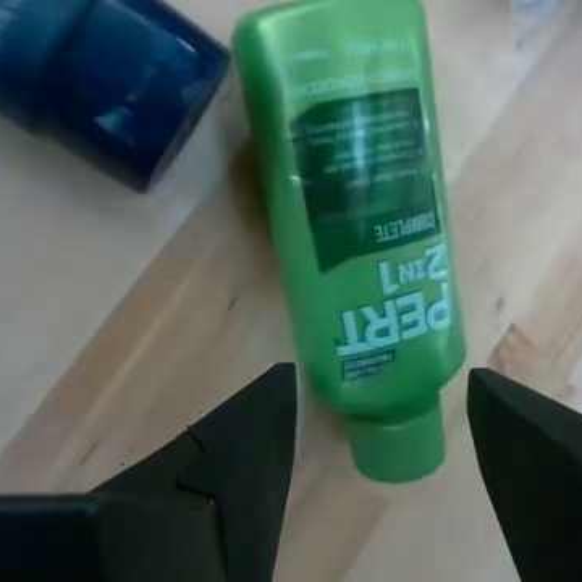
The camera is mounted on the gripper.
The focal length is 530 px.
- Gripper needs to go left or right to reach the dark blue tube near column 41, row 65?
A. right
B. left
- B.
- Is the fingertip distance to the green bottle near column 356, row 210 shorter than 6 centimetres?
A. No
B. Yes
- B.
